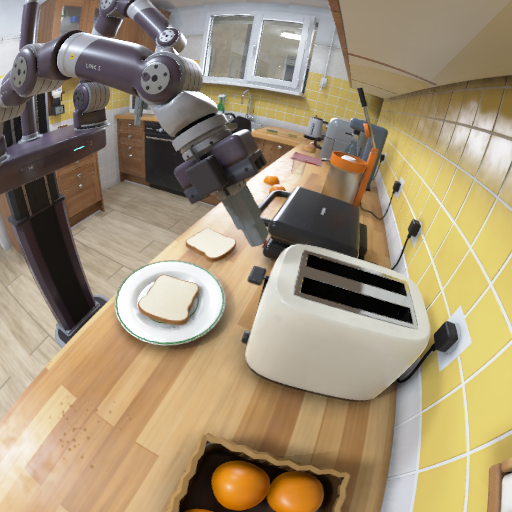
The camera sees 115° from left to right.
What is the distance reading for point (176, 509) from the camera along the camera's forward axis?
176 millimetres

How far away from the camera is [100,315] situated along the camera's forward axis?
44.2 cm

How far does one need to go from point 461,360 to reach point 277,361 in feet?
0.909

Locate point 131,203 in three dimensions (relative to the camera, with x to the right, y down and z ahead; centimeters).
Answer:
(-138.2, -58.3, 256.9)

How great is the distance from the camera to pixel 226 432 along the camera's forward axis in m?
0.322

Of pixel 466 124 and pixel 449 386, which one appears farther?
pixel 466 124

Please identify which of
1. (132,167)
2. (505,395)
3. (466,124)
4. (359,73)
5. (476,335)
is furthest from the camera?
(132,167)

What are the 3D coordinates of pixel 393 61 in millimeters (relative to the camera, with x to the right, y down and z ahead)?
(382, -540, 491)

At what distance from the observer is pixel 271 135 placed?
203.8cm

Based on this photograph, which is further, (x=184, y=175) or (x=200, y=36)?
(x=200, y=36)

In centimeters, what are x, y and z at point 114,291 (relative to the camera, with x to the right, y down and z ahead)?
(-99.6, 25.0, 160.1)

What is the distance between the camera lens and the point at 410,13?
19.2 centimetres

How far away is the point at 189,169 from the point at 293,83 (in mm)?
2495

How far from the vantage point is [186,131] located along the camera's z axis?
239 mm

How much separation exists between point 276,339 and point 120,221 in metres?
2.417

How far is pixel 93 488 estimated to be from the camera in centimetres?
19.9

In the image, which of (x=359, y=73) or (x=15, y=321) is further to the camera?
(x=15, y=321)

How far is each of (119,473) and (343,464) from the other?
1.105 feet

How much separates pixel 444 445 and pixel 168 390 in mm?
418

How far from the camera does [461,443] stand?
6.87 inches

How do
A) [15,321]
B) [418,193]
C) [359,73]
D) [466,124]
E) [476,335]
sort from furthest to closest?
[15,321], [359,73], [418,193], [466,124], [476,335]

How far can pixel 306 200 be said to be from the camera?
72.0cm

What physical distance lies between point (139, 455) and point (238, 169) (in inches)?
16.11
